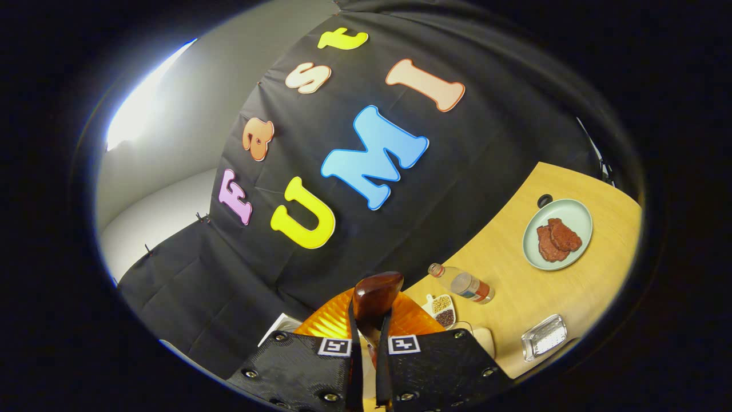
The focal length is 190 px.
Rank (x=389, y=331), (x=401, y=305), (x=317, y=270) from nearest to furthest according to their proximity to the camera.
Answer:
(x=389, y=331)
(x=401, y=305)
(x=317, y=270)

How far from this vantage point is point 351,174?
675mm

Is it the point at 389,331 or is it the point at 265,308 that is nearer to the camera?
the point at 389,331

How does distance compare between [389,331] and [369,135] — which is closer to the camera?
[389,331]

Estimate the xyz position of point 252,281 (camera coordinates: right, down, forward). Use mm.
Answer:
(-701, 501, 881)

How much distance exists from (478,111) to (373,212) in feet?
1.934

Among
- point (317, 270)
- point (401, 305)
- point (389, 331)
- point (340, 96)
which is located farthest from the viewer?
point (317, 270)

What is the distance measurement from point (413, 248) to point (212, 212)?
1.238m

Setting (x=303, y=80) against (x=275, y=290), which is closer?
(x=303, y=80)

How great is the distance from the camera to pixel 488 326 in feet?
0.892

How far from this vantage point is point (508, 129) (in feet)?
1.514

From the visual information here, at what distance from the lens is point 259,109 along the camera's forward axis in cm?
69.6

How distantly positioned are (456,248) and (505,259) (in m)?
0.280

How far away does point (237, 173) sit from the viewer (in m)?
0.813

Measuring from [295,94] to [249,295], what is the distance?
4.270 feet

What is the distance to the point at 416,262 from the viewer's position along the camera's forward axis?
71.7 centimetres

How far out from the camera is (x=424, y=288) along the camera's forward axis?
62.6 cm

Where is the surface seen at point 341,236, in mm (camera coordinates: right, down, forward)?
(-108, 127, 759)

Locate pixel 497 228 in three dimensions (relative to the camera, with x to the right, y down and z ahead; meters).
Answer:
(0.424, 0.071, 0.489)

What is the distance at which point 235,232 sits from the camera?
894 mm

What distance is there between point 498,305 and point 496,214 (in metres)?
0.411

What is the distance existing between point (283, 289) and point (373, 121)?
107.0 cm

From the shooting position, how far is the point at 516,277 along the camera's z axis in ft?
1.002
